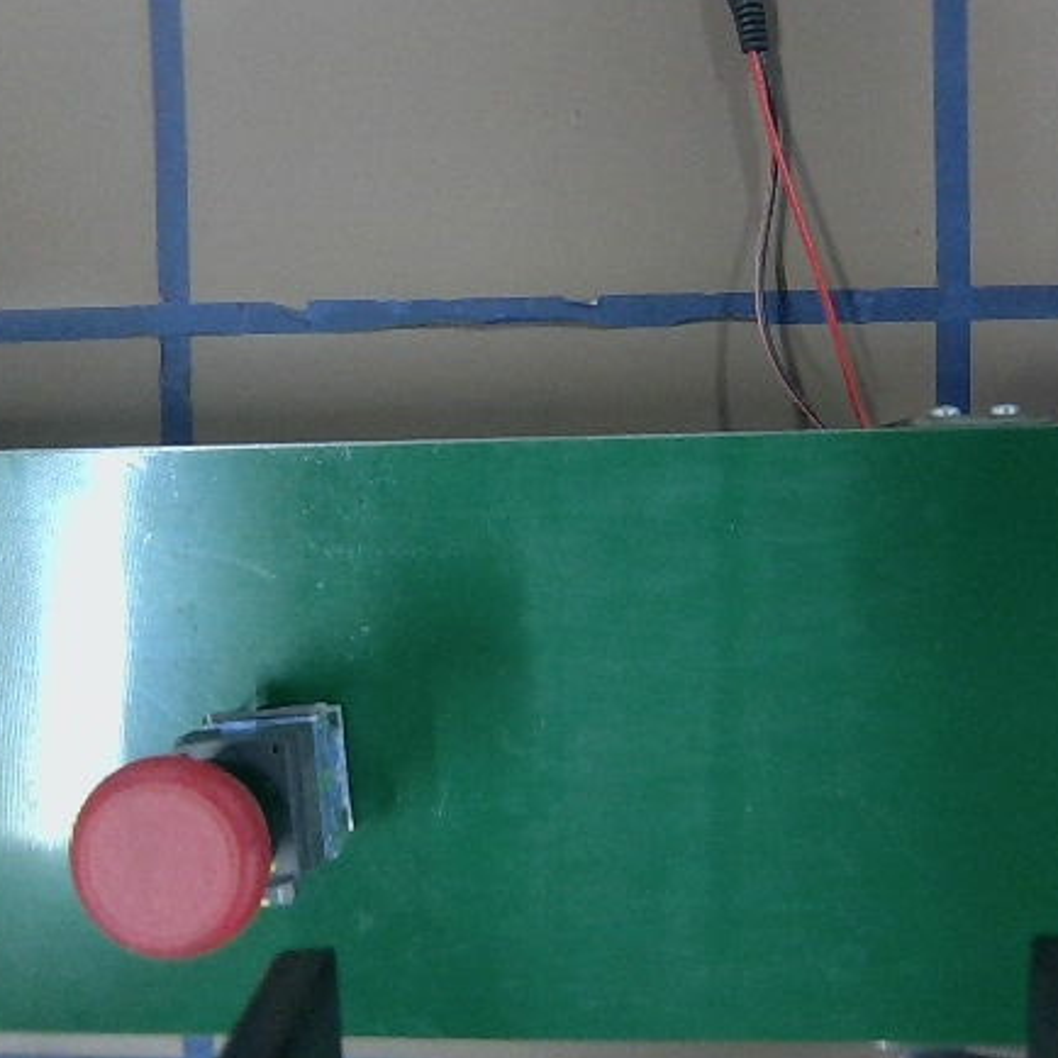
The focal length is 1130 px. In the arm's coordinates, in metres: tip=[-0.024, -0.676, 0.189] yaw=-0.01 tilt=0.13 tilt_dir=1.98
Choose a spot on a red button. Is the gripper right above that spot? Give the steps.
Red button: pixel (174, 852)
Going straight down, the gripper lands at: (669, 796)
Offset right in the picture ≈ -0.097 m
Offset up in the picture ≈ 0.003 m
Picture right, in the arm's axes = (cos(yaw), sin(yaw)) = (cos(-0.01), sin(-0.01)) = (1.000, -0.010)
Picture up, in the arm's axes = (-sin(yaw), cos(yaw)) = (0.010, 1.000)
Move = offset right × picture right + offset up × picture up = -0.097 × (1.000, -0.010) + 0.003 × (0.010, 1.000) = (-0.097, 0.004) m
New position = tip + move = (-0.024, -0.676) + (-0.097, 0.004) = (-0.121, -0.672) m
Length of the move = √((-0.097)² + 0.004²) = 0.097 m
Lined up (within 0.02 m)? 0.097 ≥ 0.02, so no
